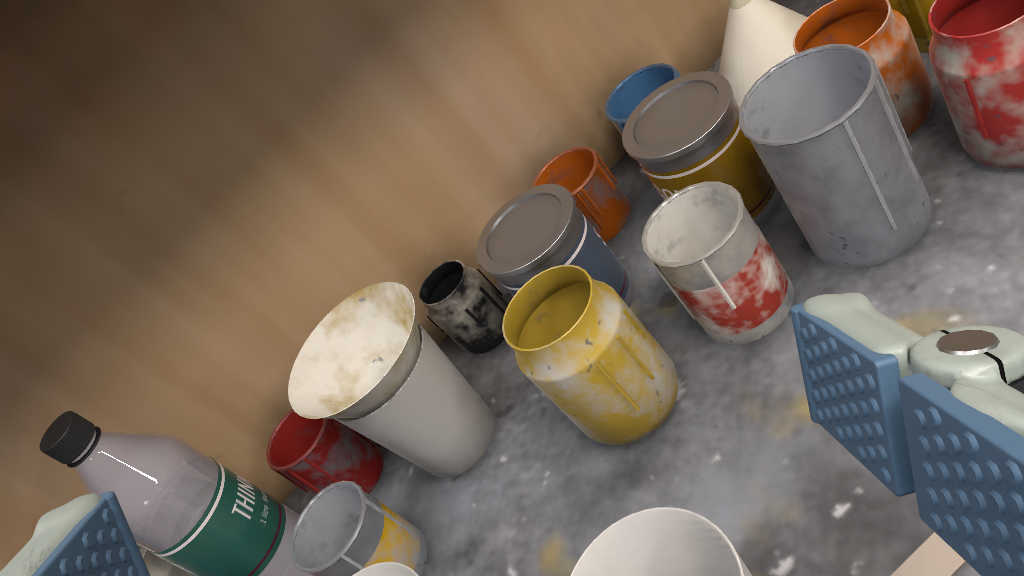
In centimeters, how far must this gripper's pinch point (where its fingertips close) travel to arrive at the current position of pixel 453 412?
51.4

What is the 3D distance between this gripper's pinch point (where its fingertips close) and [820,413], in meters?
0.068

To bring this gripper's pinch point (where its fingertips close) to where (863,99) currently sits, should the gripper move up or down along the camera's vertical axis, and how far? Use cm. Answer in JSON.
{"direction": "up", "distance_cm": 14.6}

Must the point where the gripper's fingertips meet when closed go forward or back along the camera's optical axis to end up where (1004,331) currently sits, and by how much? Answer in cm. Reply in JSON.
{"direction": "back", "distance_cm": 3.8}

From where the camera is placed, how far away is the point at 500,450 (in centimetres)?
70.4

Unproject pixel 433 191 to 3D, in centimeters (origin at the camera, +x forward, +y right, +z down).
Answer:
(78.4, -7.1, -8.7)

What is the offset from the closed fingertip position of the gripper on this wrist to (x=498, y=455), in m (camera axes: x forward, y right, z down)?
(0.535, -0.002, 0.103)

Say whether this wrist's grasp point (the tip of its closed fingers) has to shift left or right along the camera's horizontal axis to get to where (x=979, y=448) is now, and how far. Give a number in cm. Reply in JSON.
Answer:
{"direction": "right", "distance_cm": 6.7}

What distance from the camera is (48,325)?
67.5cm

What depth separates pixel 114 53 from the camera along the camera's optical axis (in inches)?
24.66

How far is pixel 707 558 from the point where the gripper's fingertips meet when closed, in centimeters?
33.7

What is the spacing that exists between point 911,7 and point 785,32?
104 millimetres

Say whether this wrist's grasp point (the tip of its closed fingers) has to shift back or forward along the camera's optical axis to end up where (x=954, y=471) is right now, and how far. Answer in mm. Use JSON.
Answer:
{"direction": "back", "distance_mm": 52}

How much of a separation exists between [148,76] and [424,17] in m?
0.222

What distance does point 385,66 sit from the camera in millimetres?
721

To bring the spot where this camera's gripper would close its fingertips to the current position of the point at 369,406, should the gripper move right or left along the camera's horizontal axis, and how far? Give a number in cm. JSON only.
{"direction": "left", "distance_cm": 9.4}

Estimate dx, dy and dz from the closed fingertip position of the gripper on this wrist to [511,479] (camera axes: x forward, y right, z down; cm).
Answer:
(51.0, 0.8, 11.7)

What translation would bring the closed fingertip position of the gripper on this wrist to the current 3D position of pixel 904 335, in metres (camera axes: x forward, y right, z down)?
(-0.028, 0.072, -0.025)

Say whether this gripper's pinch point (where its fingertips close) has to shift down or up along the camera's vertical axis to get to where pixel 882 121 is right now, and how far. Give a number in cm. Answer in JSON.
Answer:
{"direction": "up", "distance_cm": 13.6}

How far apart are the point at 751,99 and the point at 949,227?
160 millimetres
